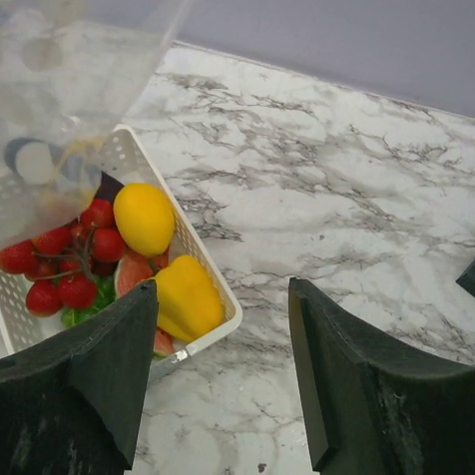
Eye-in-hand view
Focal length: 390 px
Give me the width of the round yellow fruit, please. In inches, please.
2.5 inches
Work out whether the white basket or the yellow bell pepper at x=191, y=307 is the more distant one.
the white basket
